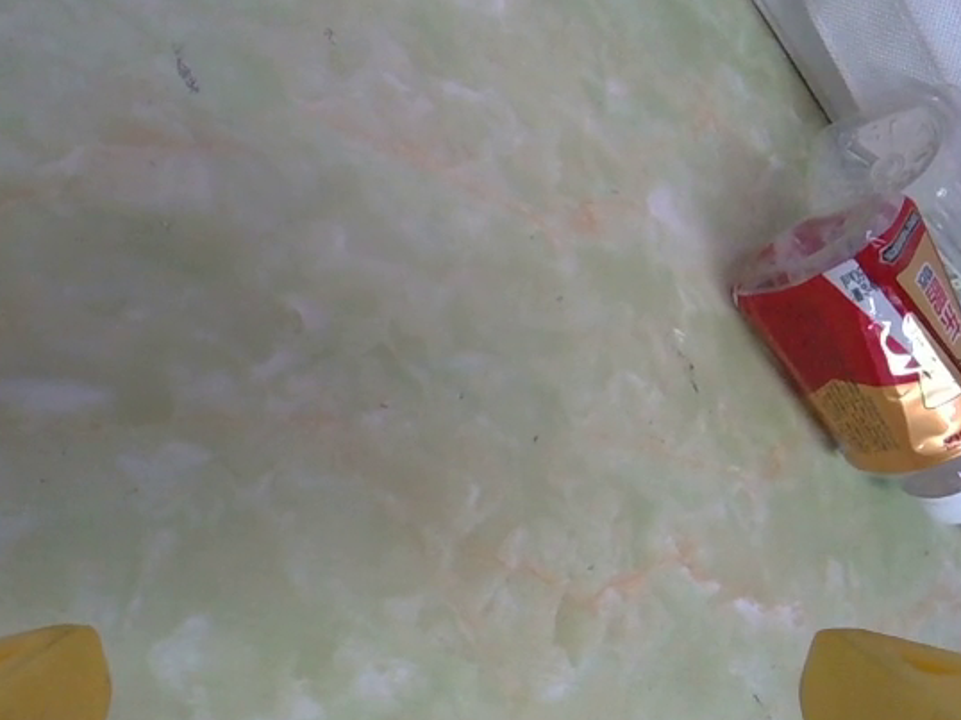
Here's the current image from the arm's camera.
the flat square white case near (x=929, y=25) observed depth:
28.4 cm
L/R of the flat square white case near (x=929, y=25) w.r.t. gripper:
right
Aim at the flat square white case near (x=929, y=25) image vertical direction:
up
